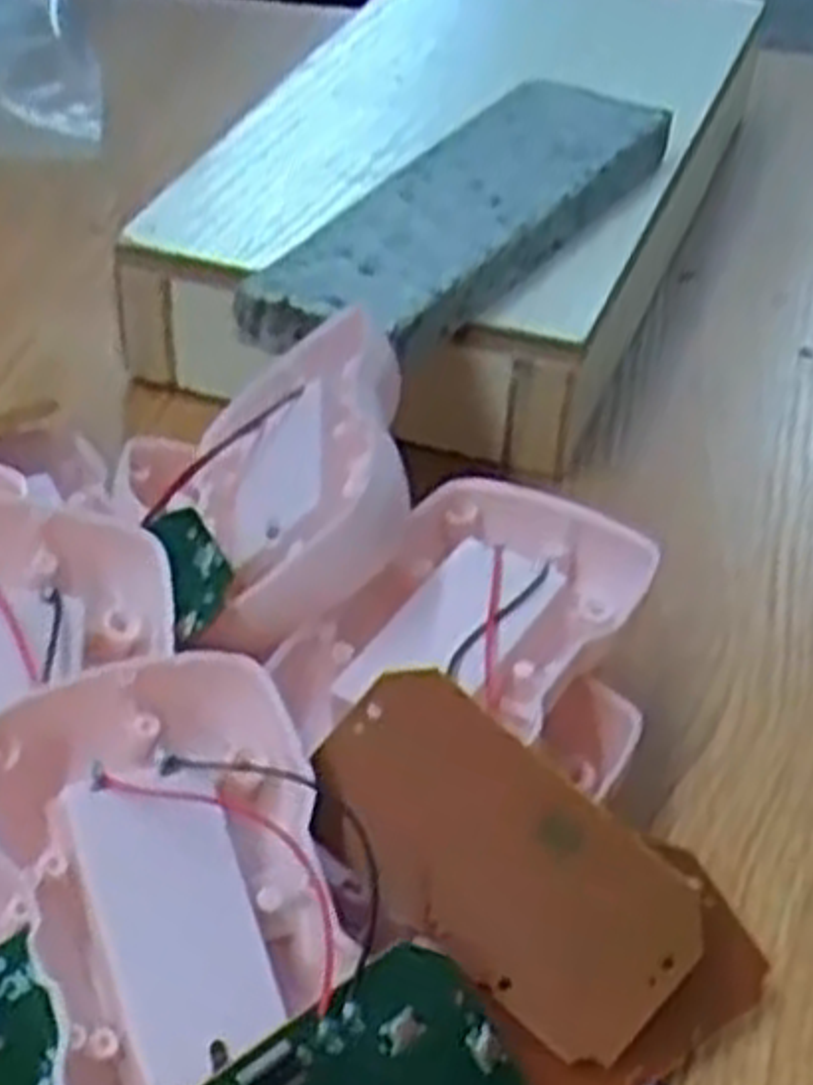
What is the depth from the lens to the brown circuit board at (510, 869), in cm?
26.3
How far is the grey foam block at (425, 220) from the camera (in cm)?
39.5
